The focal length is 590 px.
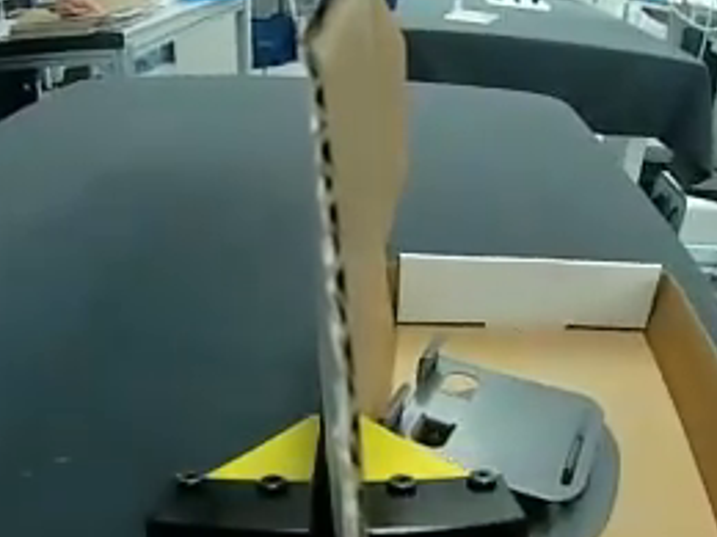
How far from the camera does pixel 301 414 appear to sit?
0.828ft

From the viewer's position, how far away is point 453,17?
124.2cm

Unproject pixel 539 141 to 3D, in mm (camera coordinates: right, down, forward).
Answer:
(183, -125, 557)

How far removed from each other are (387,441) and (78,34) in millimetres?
1413

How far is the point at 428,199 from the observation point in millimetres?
436

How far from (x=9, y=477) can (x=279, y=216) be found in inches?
10.14

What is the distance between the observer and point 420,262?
29.3cm

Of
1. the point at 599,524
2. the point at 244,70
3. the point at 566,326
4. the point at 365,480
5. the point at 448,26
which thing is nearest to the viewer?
the point at 365,480

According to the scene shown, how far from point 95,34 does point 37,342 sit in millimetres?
1175

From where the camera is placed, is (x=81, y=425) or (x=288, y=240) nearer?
(x=81, y=425)

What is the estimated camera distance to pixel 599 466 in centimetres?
19.7

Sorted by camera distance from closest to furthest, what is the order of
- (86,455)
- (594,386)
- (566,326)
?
(86,455), (594,386), (566,326)

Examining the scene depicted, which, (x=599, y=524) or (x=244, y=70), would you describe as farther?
(x=244, y=70)

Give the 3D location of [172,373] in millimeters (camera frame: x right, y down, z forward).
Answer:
(-90, 52, 270)

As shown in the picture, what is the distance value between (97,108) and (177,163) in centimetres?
23.0

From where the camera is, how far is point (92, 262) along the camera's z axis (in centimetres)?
34.7

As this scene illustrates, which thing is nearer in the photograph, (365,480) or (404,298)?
(365,480)

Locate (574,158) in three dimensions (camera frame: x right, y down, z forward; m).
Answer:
(0.207, -0.102, 0.521)

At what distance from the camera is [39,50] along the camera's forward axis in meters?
1.210

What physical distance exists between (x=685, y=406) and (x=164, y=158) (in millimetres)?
452

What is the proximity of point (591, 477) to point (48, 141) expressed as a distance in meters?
0.574

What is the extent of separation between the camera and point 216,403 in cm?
25.5

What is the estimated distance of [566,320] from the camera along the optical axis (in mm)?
294
